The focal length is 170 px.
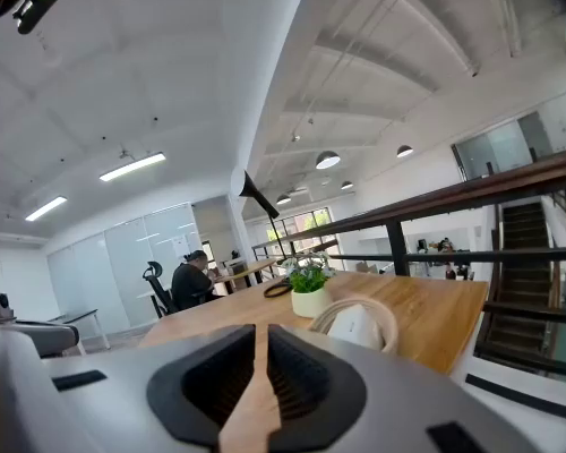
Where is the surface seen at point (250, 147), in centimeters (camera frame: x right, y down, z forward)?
(-40.4, -104.7, 215.8)

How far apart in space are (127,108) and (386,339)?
12.839ft

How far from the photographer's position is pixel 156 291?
1331 mm

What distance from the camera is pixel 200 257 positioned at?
1.772 metres

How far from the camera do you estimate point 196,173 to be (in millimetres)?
3912

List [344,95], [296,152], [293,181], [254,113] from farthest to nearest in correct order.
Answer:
[293,181] > [296,152] > [344,95] > [254,113]

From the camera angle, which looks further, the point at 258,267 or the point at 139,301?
the point at 139,301

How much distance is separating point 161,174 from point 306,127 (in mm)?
3955

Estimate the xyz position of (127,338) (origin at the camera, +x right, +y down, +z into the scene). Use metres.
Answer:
(-3.278, 2.344, 2.303)

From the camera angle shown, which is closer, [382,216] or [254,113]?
[382,216]

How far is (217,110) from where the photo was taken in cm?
289.2

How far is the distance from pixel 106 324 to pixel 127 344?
135.8cm

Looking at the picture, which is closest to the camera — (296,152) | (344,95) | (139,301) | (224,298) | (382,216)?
(382,216)

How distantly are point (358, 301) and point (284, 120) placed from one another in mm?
4243

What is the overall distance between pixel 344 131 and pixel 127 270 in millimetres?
7097

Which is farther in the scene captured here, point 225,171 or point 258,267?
point 225,171

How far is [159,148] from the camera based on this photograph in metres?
3.063

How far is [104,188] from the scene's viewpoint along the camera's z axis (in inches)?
114.57

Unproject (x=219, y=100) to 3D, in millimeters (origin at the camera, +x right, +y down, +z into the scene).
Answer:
(-1098, -2366, 2688)

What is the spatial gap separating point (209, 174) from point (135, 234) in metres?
2.377

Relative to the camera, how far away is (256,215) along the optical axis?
6.770 meters

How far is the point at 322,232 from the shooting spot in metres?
1.244

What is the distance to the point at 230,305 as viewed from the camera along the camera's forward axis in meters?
0.793
